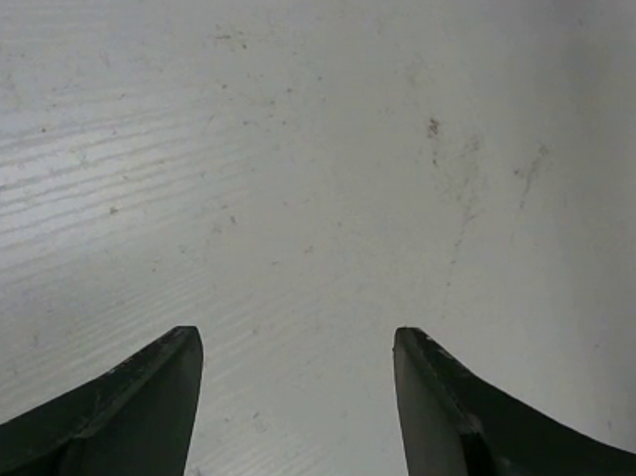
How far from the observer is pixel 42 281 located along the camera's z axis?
18.3 cm

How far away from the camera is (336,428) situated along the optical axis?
23.9 cm

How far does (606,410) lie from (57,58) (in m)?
0.342

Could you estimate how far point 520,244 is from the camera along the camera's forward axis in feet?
1.122

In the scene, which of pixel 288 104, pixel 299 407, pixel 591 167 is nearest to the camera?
pixel 299 407

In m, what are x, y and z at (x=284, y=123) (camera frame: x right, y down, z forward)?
(-0.013, -0.045, 0.253)

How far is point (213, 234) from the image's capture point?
0.731ft

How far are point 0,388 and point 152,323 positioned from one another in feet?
0.159

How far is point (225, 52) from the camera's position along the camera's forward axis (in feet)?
0.794

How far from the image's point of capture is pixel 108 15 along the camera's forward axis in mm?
214

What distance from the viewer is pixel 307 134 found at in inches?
10.23

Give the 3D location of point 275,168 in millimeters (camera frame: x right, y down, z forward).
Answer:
(-17, -27, 246)

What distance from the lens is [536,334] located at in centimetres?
33.6

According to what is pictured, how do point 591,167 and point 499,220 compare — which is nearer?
point 499,220

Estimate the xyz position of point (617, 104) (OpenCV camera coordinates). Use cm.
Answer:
(21.4, -9.5, 45.3)

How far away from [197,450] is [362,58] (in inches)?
7.27

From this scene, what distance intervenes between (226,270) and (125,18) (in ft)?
0.305

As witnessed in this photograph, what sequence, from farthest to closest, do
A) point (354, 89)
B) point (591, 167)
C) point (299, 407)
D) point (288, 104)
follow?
point (591, 167) > point (354, 89) > point (288, 104) > point (299, 407)

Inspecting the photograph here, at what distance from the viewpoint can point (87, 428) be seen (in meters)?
0.084

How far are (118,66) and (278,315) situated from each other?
103 millimetres

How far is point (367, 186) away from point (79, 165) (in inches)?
4.88

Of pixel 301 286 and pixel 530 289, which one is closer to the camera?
pixel 301 286

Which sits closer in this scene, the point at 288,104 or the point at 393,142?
the point at 288,104
